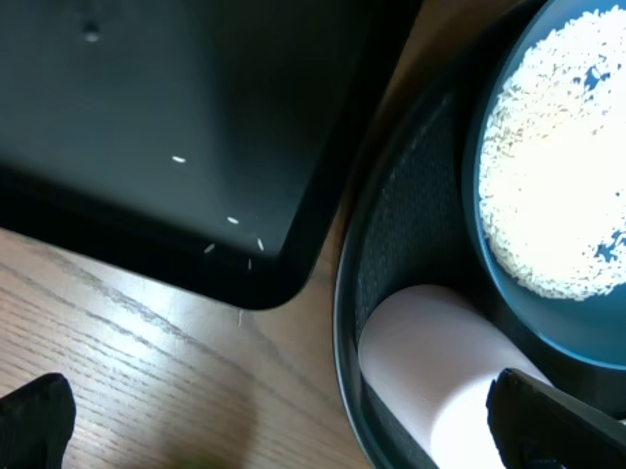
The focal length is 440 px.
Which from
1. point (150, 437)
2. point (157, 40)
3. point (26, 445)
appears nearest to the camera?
point (26, 445)

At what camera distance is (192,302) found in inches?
9.47

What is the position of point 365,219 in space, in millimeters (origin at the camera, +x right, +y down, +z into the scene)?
(27, -8, 236)

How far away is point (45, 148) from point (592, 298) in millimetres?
308

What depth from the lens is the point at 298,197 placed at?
0.234 meters

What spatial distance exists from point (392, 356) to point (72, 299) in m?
0.171

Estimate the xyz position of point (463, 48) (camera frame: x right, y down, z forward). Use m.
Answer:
(0.074, -0.093, 0.226)

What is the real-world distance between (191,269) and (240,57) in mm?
109

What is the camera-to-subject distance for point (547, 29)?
8.96 inches

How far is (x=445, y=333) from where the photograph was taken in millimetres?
207

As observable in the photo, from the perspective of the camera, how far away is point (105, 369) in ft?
0.790

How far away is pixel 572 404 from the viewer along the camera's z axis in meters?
0.077

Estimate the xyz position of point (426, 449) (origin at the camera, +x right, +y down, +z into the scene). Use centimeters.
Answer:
(4.8, 9.2, 19.0)

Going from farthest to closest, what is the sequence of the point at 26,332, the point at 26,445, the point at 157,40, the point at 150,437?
the point at 150,437, the point at 26,332, the point at 157,40, the point at 26,445

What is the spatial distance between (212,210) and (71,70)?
3.77 inches

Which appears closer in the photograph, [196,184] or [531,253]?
[196,184]

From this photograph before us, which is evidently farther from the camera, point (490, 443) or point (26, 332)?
point (26, 332)

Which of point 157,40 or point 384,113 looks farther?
point 384,113

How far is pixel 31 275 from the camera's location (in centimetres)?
22.4

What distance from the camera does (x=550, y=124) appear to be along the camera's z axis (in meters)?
0.240

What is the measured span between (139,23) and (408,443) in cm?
28.0

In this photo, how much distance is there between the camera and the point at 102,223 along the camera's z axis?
0.221 m

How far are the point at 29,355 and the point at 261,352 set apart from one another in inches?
5.09
